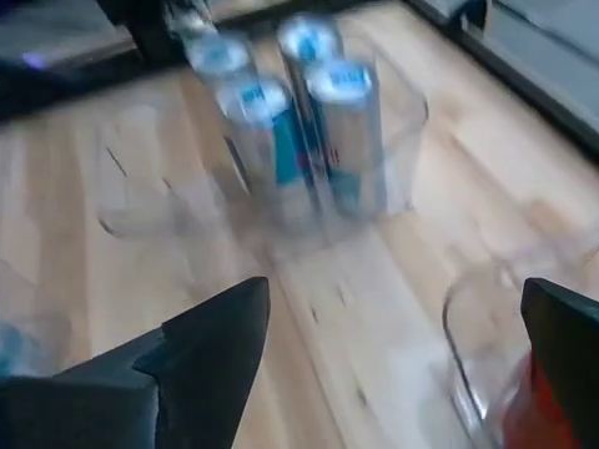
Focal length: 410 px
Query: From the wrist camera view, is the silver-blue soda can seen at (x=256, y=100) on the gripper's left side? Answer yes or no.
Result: Yes
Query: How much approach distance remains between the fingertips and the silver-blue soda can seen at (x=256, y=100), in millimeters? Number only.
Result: 214
